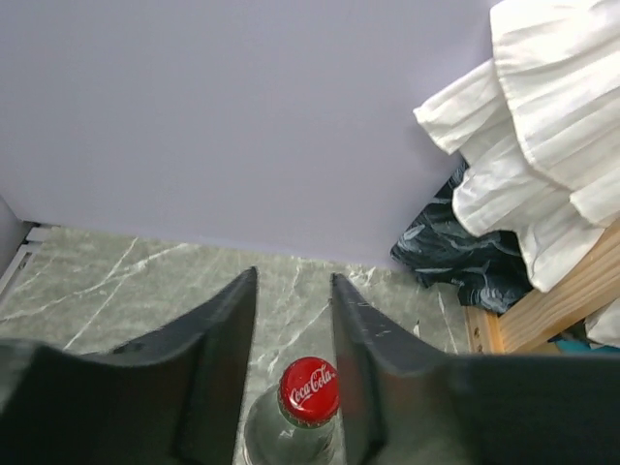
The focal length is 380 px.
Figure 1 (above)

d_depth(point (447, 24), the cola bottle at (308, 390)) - 0.142 m.
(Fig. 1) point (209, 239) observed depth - 0.527 m.
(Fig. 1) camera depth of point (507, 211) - 0.337 m.
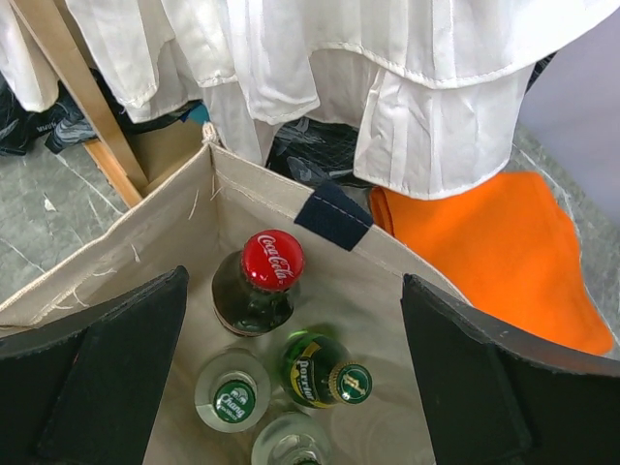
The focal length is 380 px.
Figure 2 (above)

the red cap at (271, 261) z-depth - 0.161 m.
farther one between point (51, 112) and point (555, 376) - Point (51, 112).
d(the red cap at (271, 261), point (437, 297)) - 0.073 m.
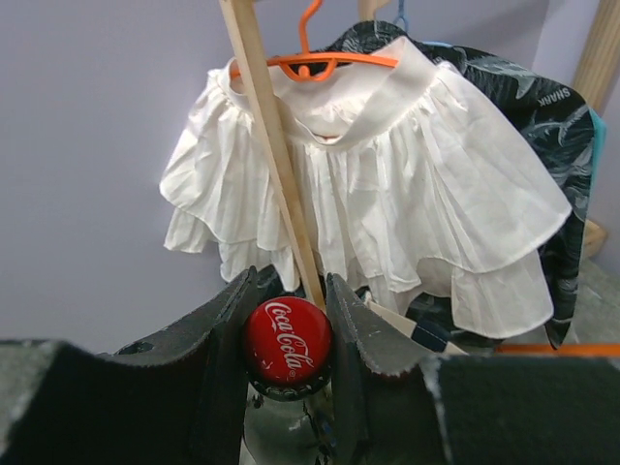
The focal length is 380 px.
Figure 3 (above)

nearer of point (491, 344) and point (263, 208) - Point (263, 208).
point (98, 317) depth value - 0.611 m.
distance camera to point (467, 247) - 0.389 m.
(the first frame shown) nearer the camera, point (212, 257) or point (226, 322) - Point (226, 322).
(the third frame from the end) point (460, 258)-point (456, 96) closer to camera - Point (456, 96).
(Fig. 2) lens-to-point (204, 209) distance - 0.247 m.
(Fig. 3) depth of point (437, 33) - 0.568 m.
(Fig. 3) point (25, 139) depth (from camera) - 0.434 m.
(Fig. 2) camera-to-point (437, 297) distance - 0.114 m.
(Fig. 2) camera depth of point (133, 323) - 0.102 m.
